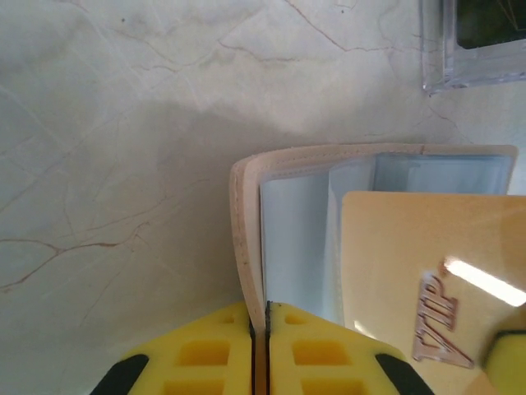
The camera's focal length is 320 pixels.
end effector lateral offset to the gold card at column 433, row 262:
4.8 cm to the right
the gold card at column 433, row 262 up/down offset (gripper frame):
1.7 cm up
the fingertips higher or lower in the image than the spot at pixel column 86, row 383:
higher
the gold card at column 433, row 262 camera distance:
8.9 cm
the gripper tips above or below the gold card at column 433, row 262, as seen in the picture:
below
